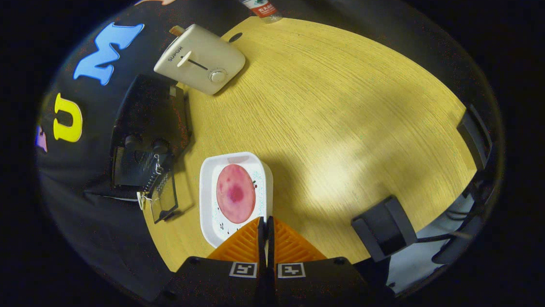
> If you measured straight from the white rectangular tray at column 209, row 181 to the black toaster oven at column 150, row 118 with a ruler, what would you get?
22.9 centimeters.
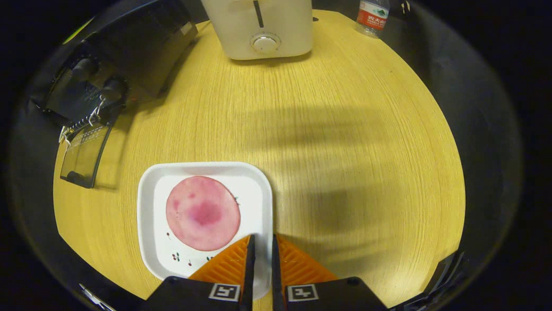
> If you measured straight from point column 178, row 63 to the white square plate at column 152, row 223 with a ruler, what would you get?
32.5 centimeters.
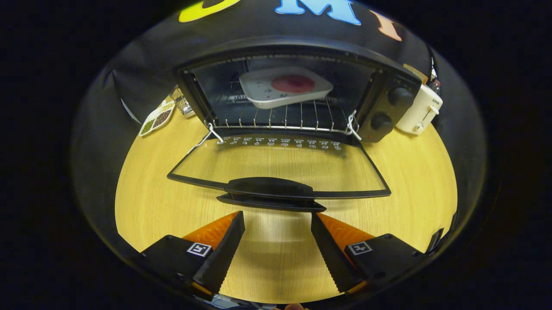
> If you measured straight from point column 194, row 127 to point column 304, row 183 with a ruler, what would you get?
29.7 centimeters.
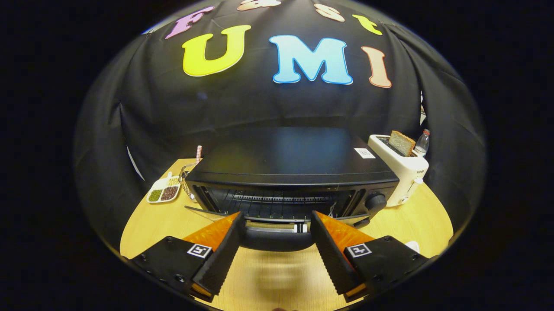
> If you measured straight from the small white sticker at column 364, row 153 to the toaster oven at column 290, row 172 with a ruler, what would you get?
14.9 centimeters.
